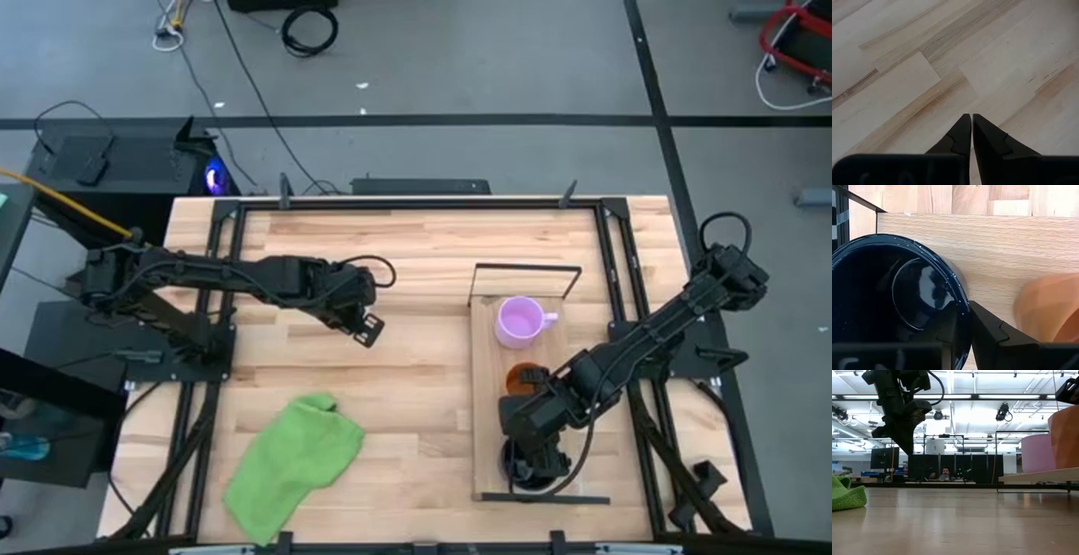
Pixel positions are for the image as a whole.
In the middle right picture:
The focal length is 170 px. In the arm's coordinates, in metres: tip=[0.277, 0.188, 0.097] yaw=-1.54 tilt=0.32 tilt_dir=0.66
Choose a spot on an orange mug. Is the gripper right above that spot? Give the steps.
Orange mug: at (1065, 308)
Where the gripper would land: (971, 290)
Error right in the picture ~ 0.046 m
Error up in the picture ~ 0.009 m (measured in the arm's xy plane; from this camera angle, the point appears below the landing spot)
Picture right, in the arm's axes = (cos(yaw), sin(yaw)) = (cos(-1.54), sin(-1.54)) = (0.031, -1.000)
Picture up, in the arm's axes = (-sin(yaw), cos(yaw)) = (1.000, 0.031)
Move = error right * picture right + error up * picture up = 0.046 * (0.031, -1.000) + 0.009 * (1.000, 0.031) = (0.010, -0.046) m
New position = tip + move = (0.277, 0.188) + (0.010, -0.046) = (0.287, 0.142) m
Distance to move = sqrt(0.010**2 + (-0.046)**2) = 0.047 m
Lined up (within 0.02 m)? 0.047 >= 0.02, so no
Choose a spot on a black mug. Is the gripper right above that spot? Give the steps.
Black mug: at (885, 292)
Where the gripper would land: (971, 290)
Error right in the picture ~ -0.073 m
Error up in the picture ~ 0.002 m
Picture right, in the arm's axes = (cos(yaw), sin(yaw)) = (cos(-1.54), sin(-1.54)) = (0.031, -1.000)
Picture up, in the arm's axes = (-sin(yaw), cos(yaw)) = (1.000, 0.031)
Move = error right * picture right + error up * picture up = -0.073 * (0.031, -1.000) + 0.002 * (1.000, 0.031) = (0.000, 0.073) m
New position = tip + move = (0.277, 0.188) + (0.000, 0.073) = (0.277, 0.261) m
Distance to move = sqrt(0.000**2 + 0.073**2) = 0.073 m
Lined up (within 0.02 m)? 0.073 >= 0.02, so no
